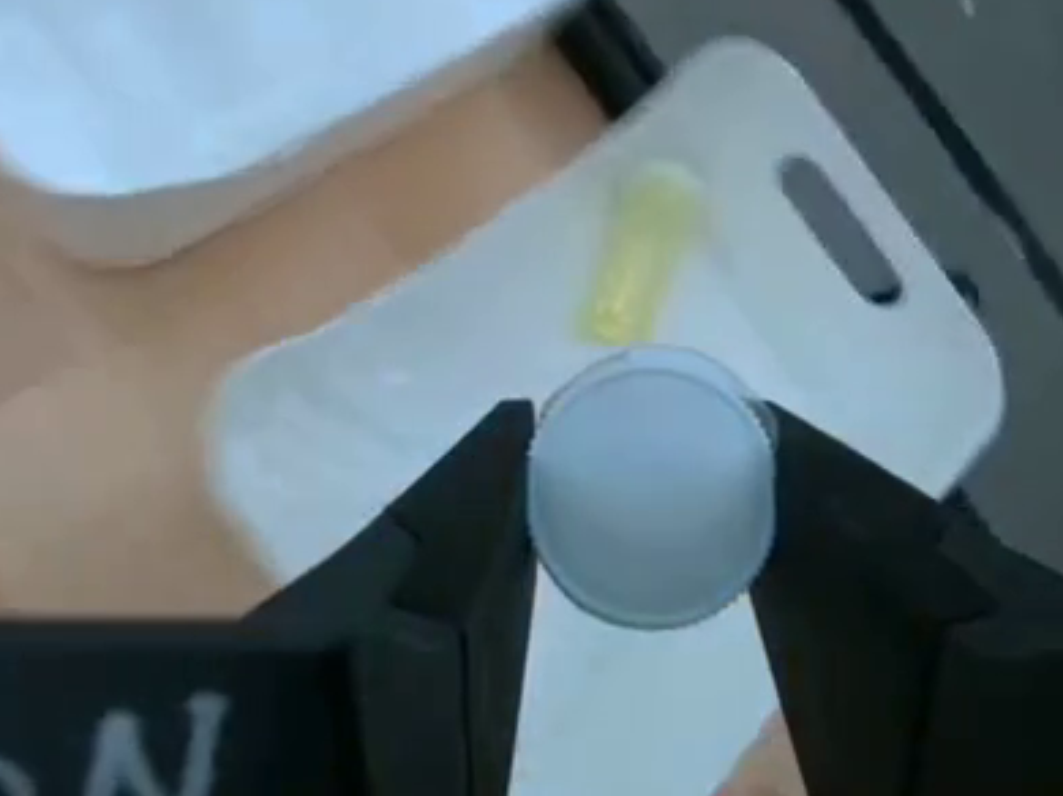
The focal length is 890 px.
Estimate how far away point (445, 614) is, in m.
0.06
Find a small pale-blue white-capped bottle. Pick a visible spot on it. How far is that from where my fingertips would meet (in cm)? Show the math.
Where the fingertips would meet: pixel (629, 466), depth ~ 10.9 cm
Small pale-blue white-capped bottle: pixel (652, 494), depth ~ 9.3 cm
Ahead = object depth - fingertip depth = 9.3 - 10.9 = -1.6 cm
Right of the fingertips ~ 0.1 cm
Down from the fingertips ~ 0.0 cm
Distance = sqrt(ahead**2 + right**2 + down**2) = sqrt((-1.6)**2 + 0.1**2 + 0.0**2) = 1.6 cm
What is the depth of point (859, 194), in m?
0.27
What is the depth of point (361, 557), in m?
0.07
